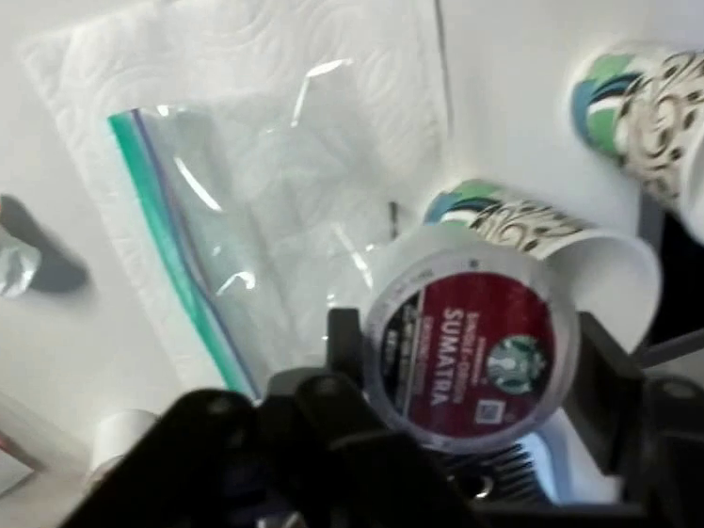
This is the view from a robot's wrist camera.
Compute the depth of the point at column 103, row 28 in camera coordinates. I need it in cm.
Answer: 30.1 cm
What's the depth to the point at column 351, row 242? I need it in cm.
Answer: 39.0 cm
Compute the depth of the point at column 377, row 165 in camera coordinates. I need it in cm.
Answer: 37.5 cm
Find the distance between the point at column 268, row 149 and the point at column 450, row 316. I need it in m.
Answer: 0.218 m
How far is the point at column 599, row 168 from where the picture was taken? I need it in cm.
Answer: 42.3 cm
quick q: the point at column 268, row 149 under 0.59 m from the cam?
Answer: yes
